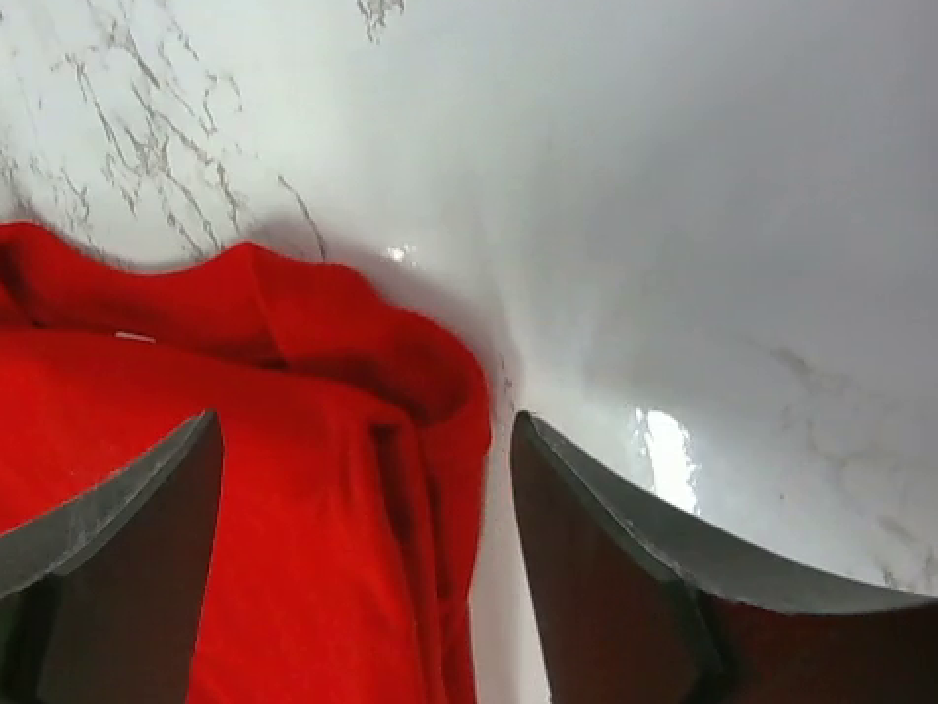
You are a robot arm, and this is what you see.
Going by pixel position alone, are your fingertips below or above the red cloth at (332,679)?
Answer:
above
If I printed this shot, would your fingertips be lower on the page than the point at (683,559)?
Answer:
no
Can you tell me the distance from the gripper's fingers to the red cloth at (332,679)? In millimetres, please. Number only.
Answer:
83
